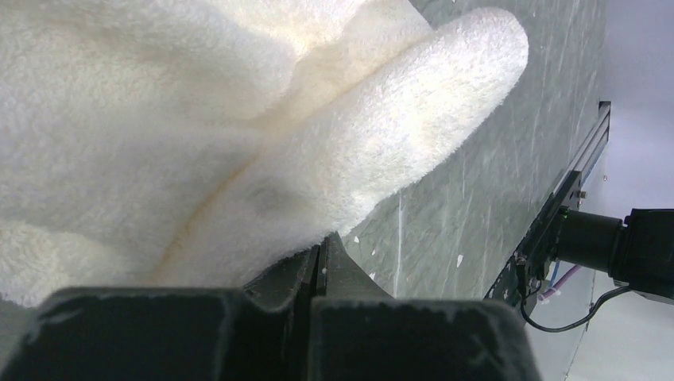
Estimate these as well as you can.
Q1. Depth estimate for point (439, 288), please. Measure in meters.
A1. 0.25 meters

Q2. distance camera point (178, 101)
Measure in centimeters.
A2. 9 centimeters

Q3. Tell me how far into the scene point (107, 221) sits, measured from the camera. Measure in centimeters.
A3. 8 centimeters

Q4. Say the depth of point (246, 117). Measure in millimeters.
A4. 106 millimeters

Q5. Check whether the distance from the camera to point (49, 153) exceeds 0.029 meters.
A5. yes

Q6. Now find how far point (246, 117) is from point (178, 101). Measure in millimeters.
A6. 21 millimeters

